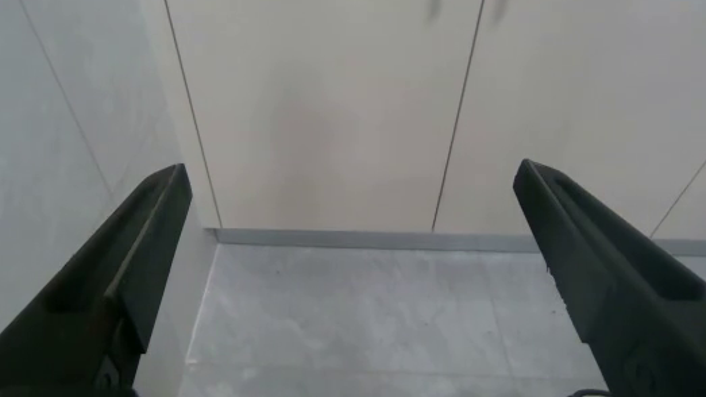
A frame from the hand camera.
Estimate how far from the lens point (x=309, y=111) is. [cm] Answer in JSON. -> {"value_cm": 65.4}
How far away from the viewer does the grey floor at (x=363, y=326) sit? [cm] Answer in JSON. -> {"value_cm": 81.3}
Depth check: which is nearer the camera, point (x=587, y=160) or the tiled wall at (x=14, y=150)? Answer in JSON. -> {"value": "tiled wall at (x=14, y=150)"}
Does point (x=502, y=11) appear closer to the camera than point (x=273, y=359) in this picture? Answer in JSON. -> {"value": true}
